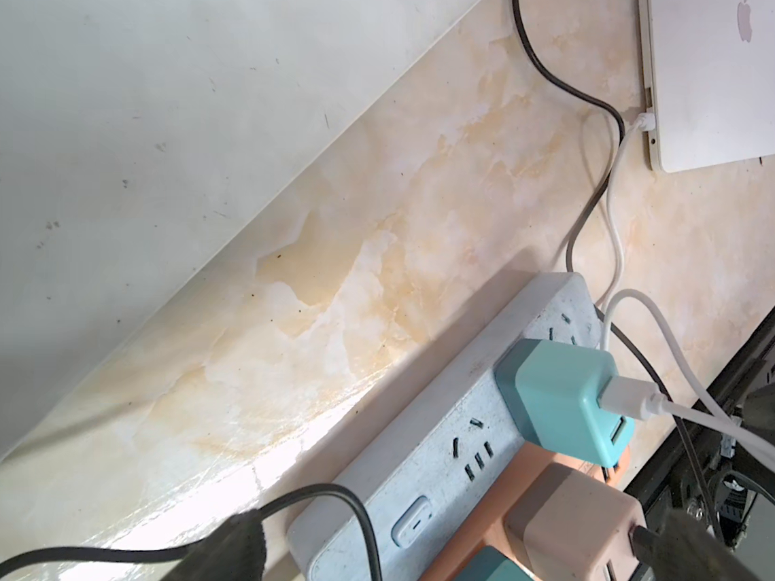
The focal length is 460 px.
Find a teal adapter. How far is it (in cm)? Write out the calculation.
Pixel: (554, 377)
Edge pixels: (549, 449), (580, 347)
Size in pixels = √((580 - 549)² + (449 - 347)²) = 107 px
Physical size ≈ 4.5 cm
Depth = focal length · physical size / size in pixels = 460 · 4.5 / 107 = 19.3 cm
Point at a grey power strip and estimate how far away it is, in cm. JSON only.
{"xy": [423, 473], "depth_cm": 17.6}
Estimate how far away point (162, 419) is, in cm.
14.4
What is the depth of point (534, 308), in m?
0.221
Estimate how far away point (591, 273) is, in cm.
28.6
